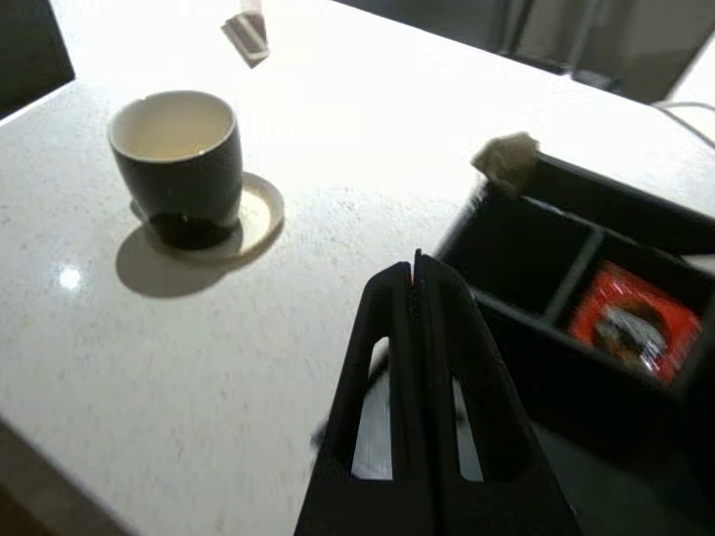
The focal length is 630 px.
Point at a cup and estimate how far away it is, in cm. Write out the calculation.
Pixel: (175, 128)
Edges: (165, 93), (196, 248)
Size in the image = sqrt((196 - 165)^2 + (248 - 93)^2) = 158 px
Physical size: about 11.9 cm
Distance = focal length * physical size / size in the image = 630 * 11.9 / 158 = 47.4 cm
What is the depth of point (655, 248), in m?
0.405
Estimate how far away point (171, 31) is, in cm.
73.3
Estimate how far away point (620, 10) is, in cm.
157.3
